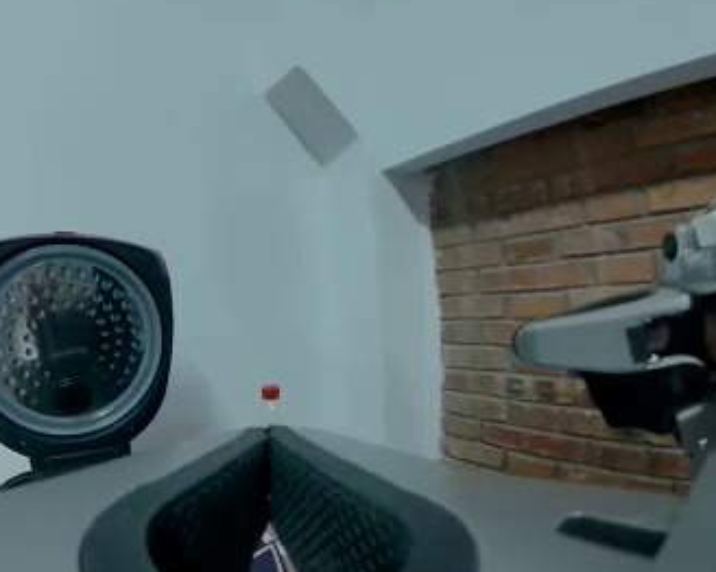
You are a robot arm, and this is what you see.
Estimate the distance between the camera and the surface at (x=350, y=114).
About 70.2 cm.
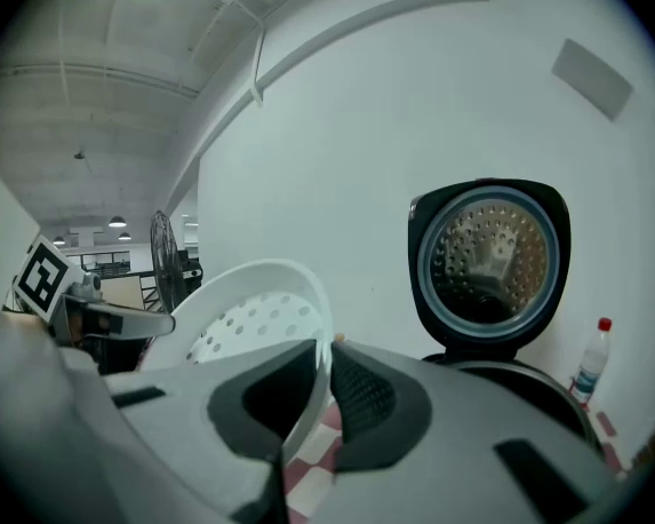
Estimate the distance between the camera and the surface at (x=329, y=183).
About 54.5 cm.
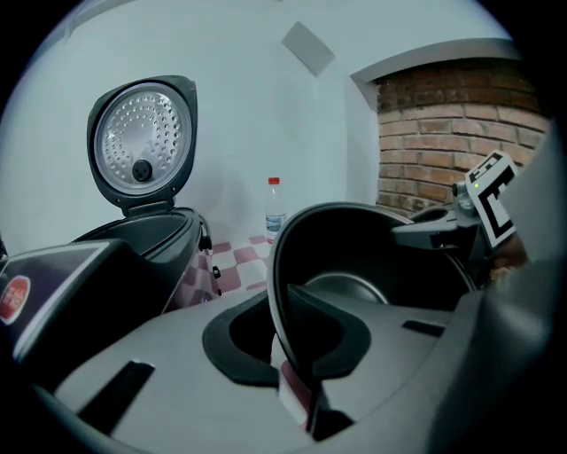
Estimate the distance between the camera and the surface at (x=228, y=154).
About 39.9 cm.
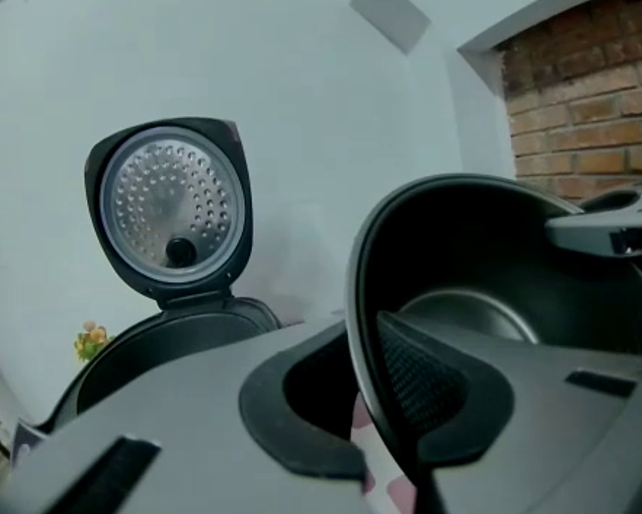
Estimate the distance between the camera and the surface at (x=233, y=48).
About 37.7 cm.
